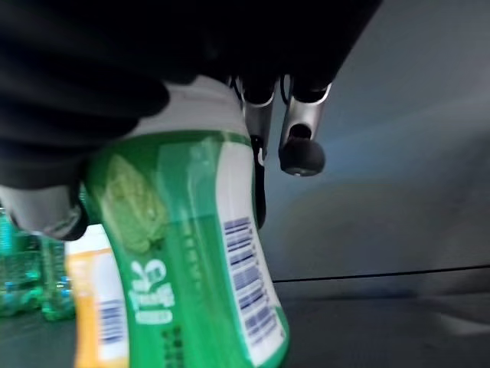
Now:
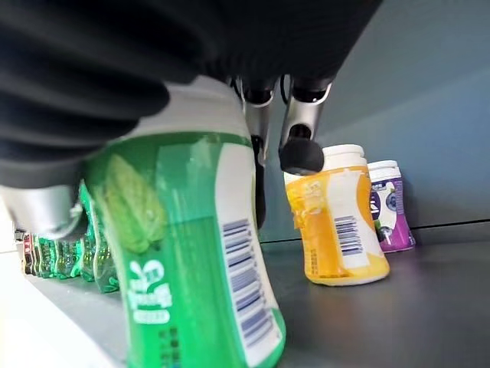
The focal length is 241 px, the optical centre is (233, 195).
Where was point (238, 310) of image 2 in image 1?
moved
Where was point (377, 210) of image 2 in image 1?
hidden
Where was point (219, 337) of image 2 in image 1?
moved
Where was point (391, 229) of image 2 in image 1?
hidden
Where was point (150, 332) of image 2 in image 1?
moved
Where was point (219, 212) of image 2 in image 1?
moved
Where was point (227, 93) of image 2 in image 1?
on the gripper
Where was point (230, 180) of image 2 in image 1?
moved
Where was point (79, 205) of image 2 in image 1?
on the gripper
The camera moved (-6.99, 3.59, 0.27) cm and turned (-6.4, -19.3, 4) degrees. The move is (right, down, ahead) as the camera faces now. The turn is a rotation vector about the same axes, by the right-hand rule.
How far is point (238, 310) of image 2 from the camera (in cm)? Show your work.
In image 1: it moved, so can't triangulate
Depth by eye ≈ 6.3 cm
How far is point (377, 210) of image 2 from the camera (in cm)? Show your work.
In image 1: hidden, so can't triangulate
Depth by eye ≈ 25.4 cm
